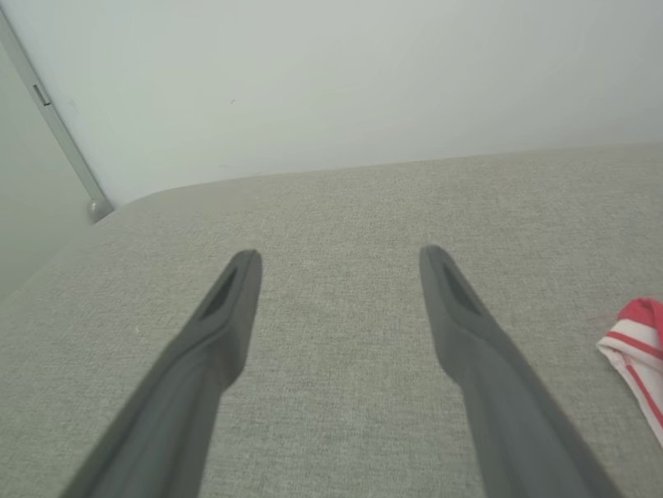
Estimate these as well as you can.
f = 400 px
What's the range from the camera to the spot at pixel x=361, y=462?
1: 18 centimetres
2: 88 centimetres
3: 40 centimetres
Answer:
1
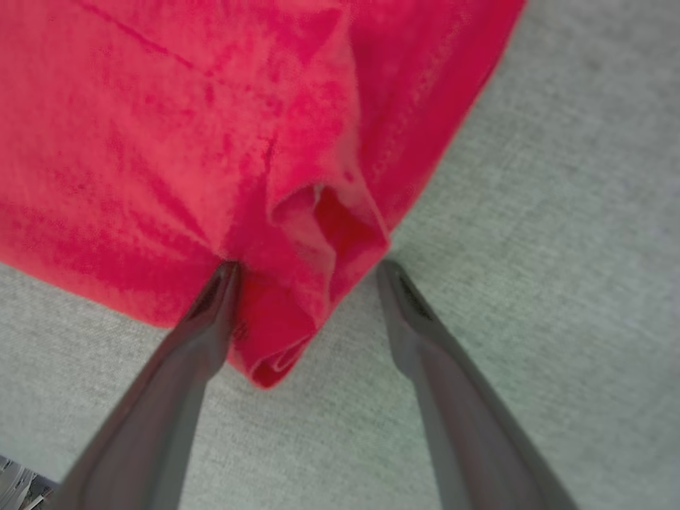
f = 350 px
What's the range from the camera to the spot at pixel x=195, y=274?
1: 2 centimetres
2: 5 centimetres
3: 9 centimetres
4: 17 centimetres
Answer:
3
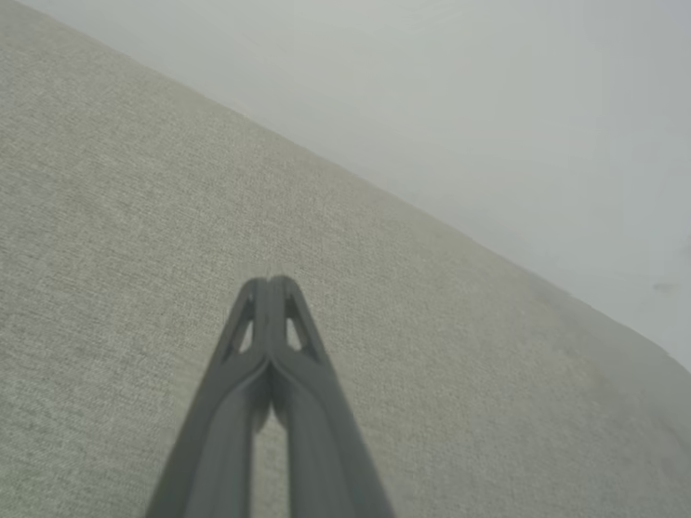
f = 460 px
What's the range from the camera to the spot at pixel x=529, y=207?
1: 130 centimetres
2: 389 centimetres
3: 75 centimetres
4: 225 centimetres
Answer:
3
